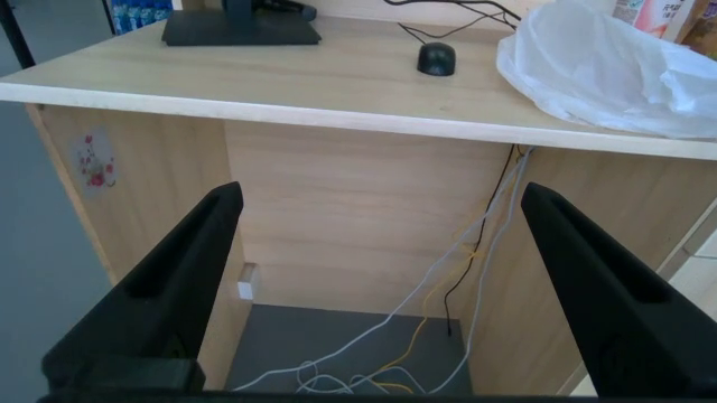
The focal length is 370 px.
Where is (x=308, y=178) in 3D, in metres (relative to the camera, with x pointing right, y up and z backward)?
(-0.128, 0.084, -1.001)

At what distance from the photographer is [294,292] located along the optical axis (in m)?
1.32

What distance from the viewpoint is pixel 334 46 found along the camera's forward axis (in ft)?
1.90

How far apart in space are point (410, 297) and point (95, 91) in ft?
3.63

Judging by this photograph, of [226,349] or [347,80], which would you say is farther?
[226,349]

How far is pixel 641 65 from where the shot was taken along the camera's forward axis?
0.33 meters

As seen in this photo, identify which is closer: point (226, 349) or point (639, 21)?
point (639, 21)

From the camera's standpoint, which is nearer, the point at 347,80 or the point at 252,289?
the point at 347,80

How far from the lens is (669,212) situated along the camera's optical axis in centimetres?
49.9

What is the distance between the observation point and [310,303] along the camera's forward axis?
4.474 feet

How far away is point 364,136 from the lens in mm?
911

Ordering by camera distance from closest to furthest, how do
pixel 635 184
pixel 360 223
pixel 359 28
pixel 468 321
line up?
pixel 635 184
pixel 359 28
pixel 360 223
pixel 468 321

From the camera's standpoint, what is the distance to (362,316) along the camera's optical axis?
1329 mm

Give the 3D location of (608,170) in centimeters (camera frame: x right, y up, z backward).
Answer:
(43.8, 6.7, -62.2)

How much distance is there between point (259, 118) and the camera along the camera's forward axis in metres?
0.39

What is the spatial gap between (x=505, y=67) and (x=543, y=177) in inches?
17.56

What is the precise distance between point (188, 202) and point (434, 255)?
28.88 inches

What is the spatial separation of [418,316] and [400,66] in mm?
1030

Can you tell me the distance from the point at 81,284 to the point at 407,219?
3.650 ft

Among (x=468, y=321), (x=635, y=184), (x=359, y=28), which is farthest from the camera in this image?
(x=468, y=321)

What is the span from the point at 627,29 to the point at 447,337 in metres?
1.13

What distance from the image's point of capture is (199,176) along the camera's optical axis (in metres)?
0.84

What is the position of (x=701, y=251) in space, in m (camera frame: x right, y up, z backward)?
(0.467, -0.056, -0.484)
